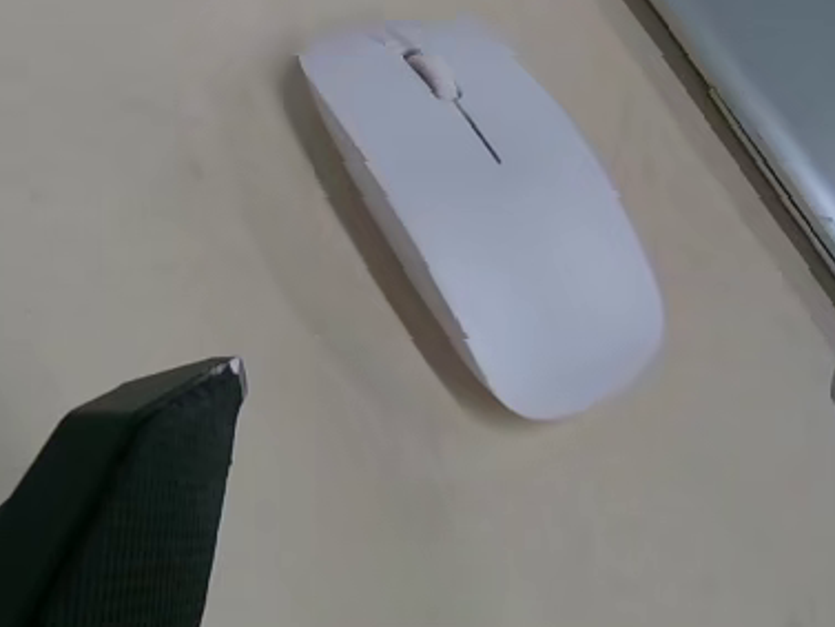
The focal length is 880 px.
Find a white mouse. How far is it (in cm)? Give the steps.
Position in the image: (492, 202)
Opposite edges: (388, 25), (610, 396)
Span in pixels = sqrt((610 - 388)^2 + (396 - 25)^2) = 432 px
Physical span: about 10.6 cm
Distance from the camera = focal length * physical span / span in pixels = 880 * 10.6 / 432 = 21.6 cm
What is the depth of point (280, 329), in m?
0.18
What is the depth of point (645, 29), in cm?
26.3
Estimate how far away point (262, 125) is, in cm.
20.0
